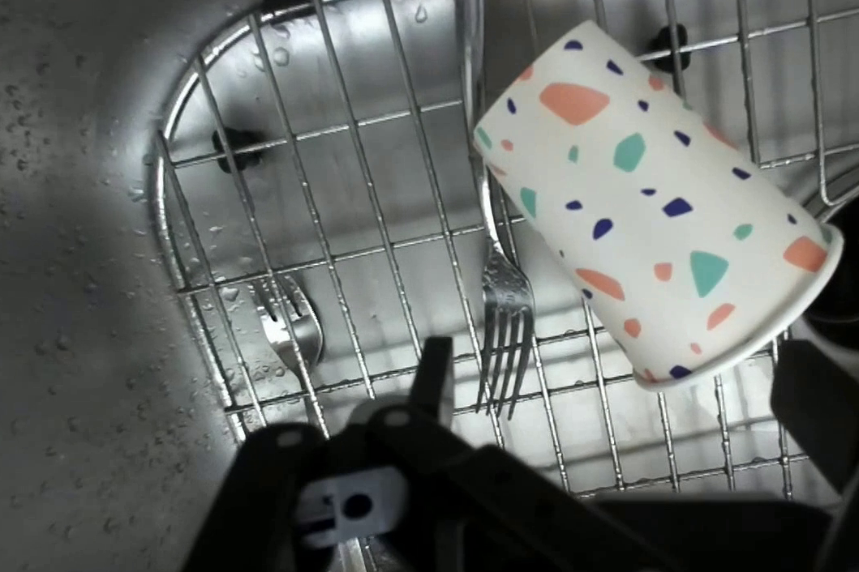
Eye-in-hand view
Operator: The cup: how long?
Robot: Approx. 11.2 cm.
Operator: What's the minimum gripper opening that fits around the cup?
Robot: Approx. 6.6 cm.
Operator: please estimate depth for the sink
Robot: Approx. 23.2 cm.
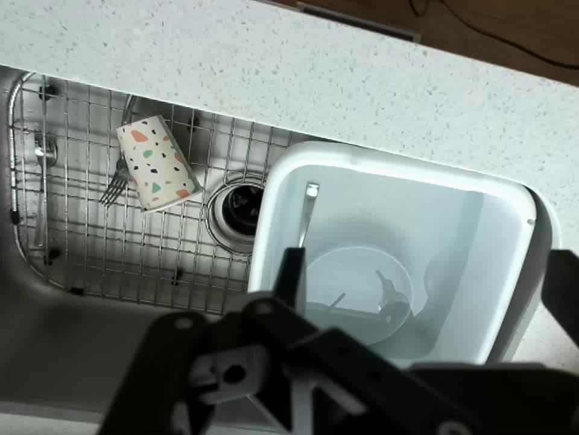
Operator: please estimate depth for the cup
Robot: Approx. 56.1 cm.
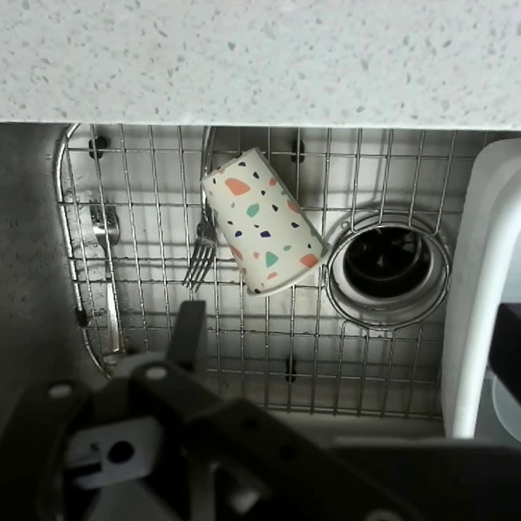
Operator: please estimate depth for the cup
Robot: Approx. 43.6 cm.
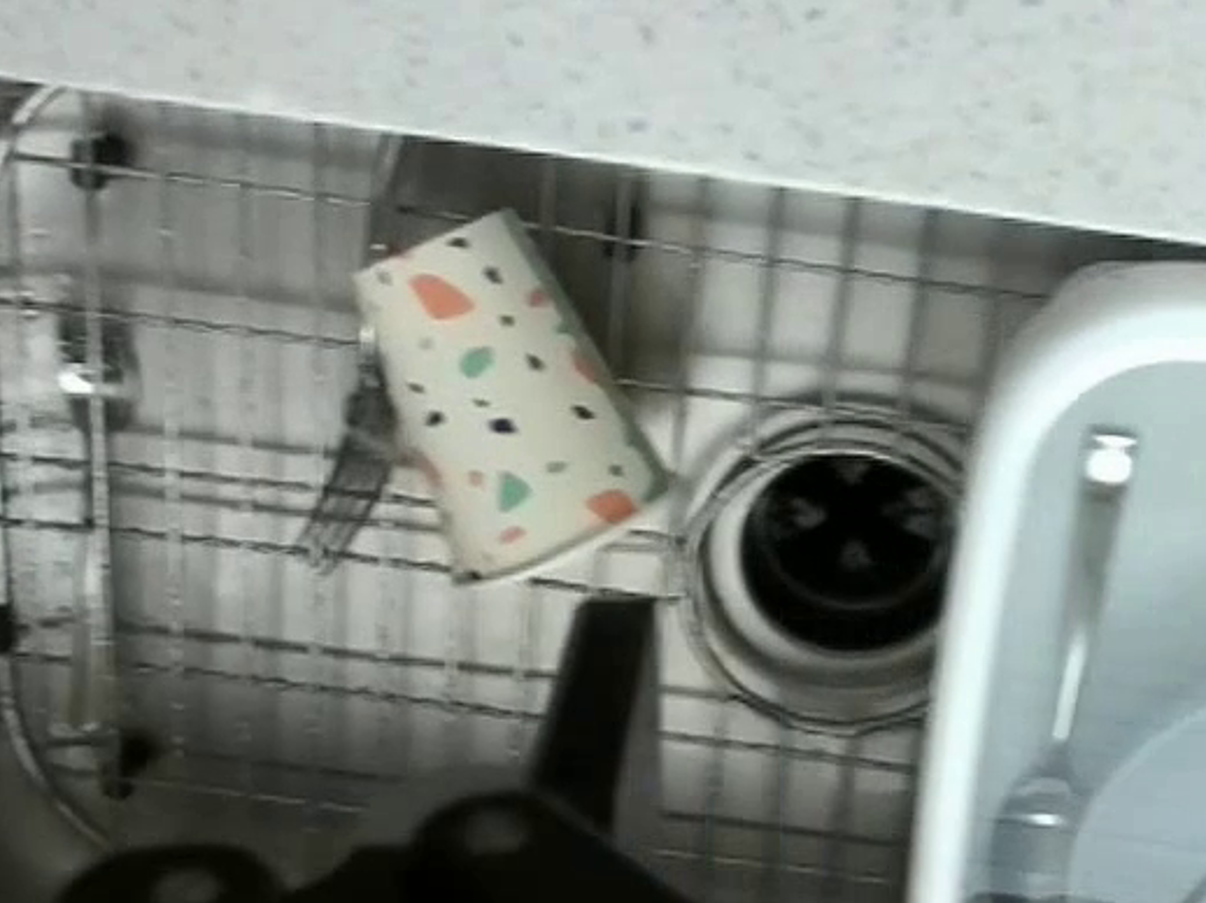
Operator: please estimate depth for the cup
Robot: Approx. 55.3 cm.
